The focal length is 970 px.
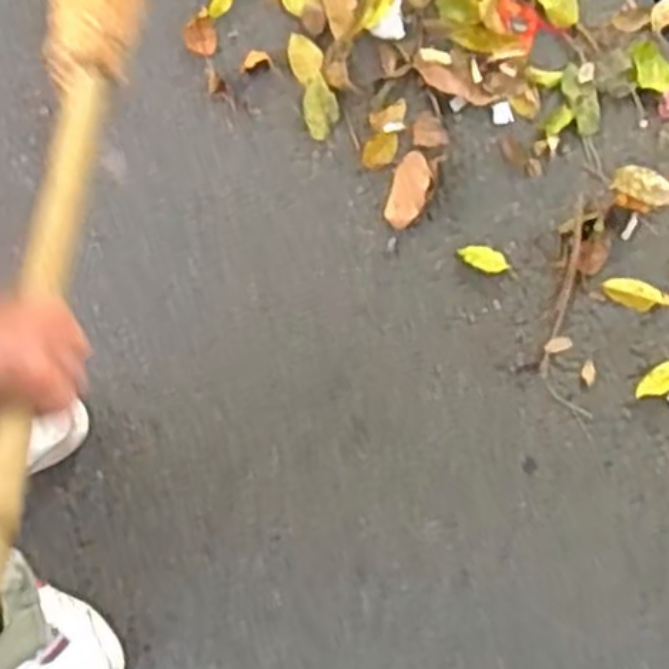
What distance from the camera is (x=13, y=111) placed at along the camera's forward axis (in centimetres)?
124.1

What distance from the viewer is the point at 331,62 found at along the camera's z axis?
1.267 m

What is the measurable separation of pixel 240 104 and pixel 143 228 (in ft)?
0.688

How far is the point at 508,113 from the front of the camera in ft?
4.218

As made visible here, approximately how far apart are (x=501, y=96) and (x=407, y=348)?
0.365m

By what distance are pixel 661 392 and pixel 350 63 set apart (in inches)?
23.11

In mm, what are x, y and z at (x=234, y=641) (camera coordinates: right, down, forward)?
(-123, 364, 1236)

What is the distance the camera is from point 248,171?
49.56 inches

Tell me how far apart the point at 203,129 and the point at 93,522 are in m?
0.516

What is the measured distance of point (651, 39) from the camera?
130.9 cm

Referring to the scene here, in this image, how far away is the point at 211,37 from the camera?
4.111 ft

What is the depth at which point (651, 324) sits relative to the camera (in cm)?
128.3

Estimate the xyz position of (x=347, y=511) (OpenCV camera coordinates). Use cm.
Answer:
(1.4, 21.3, 125.0)

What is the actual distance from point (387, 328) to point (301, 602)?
35.0 centimetres

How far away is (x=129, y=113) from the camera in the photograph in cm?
123.8

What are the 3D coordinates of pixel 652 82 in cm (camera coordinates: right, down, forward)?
(43.3, -34.7, 129.6)

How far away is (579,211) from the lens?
127.5cm

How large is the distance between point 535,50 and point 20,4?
70.2 centimetres
